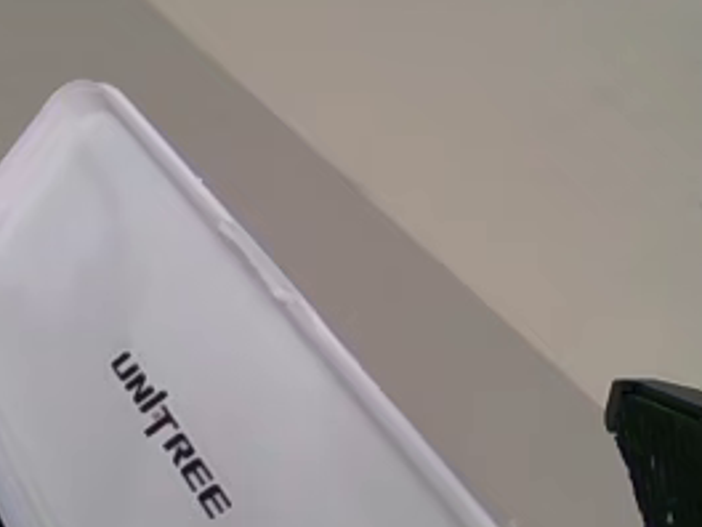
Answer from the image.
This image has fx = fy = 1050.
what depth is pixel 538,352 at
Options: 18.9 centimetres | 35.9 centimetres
35.9 centimetres
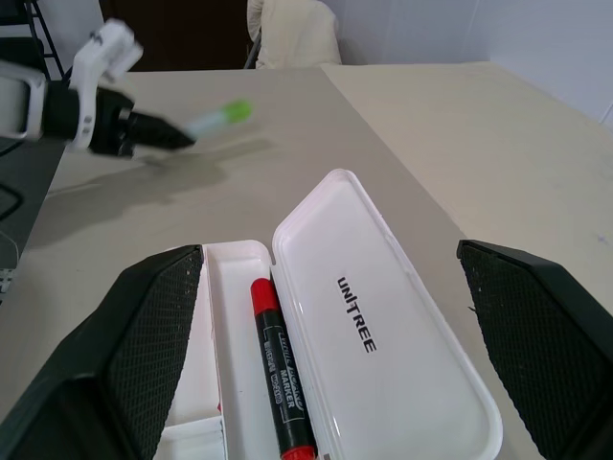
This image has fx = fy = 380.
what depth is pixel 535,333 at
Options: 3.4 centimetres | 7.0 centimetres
7.0 centimetres
